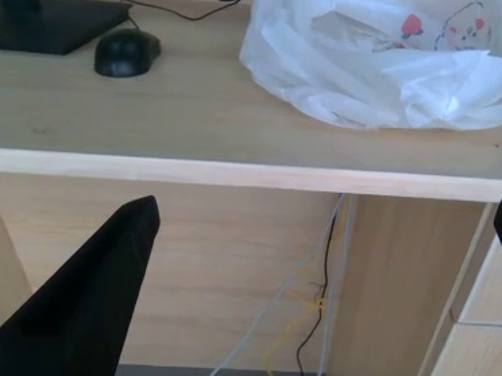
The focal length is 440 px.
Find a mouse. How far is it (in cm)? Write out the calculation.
Position in the image: (128, 46)
Edges: (96, 53), (159, 53)
Apparent size = 159 - 96 = 63 px
True size ≈ 5.6 cm
Depth = focal length · true size / apparent size = 440 · 5.6 / 63 = 39.1 cm
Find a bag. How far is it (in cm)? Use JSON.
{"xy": [332, 64], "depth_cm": 31.4}
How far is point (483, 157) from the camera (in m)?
0.317
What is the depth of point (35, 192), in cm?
82.2
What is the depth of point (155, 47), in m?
0.419
